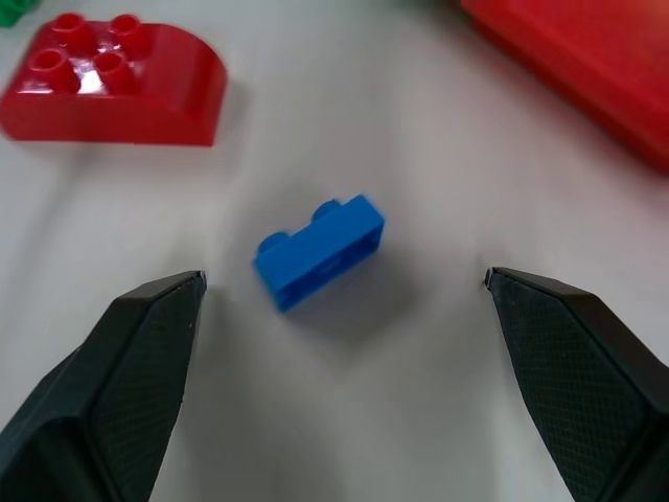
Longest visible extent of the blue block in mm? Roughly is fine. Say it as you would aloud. Thirty-one millimetres
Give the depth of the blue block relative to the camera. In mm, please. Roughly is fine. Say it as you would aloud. Ninety millimetres
